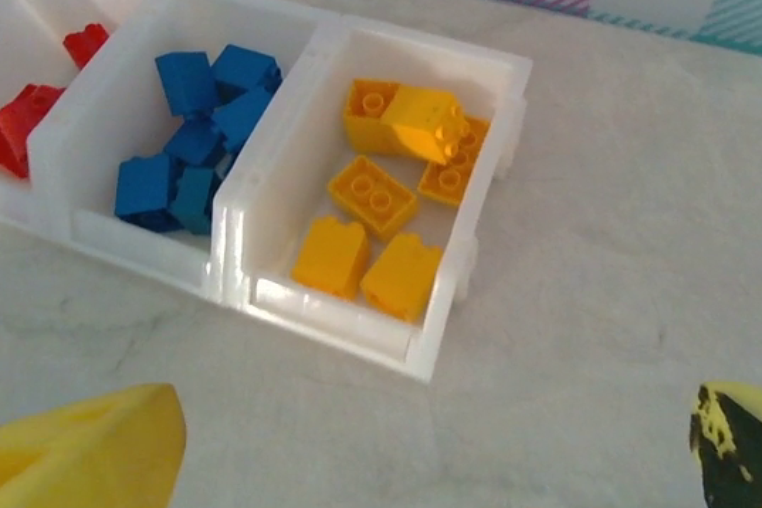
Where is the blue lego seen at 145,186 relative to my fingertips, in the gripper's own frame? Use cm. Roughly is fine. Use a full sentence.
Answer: The gripper should go 18cm to the left, 7cm down and 24cm forward.
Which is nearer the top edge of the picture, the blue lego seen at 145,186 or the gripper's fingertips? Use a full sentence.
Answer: The blue lego seen at 145,186 is closer to the top edge than the gripper's fingertips.
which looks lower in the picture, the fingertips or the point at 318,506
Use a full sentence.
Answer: In the picture, the point at 318,506 appears lower than the fingertips.
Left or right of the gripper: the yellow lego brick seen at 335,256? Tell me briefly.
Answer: I'm going with left.
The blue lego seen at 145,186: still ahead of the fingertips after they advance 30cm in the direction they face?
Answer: no
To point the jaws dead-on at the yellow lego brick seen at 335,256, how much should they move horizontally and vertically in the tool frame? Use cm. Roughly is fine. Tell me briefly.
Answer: You'd move 5cm to the left and 9cm down.
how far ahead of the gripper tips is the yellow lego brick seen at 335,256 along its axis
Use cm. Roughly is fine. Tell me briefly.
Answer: 20cm from the fingertips.
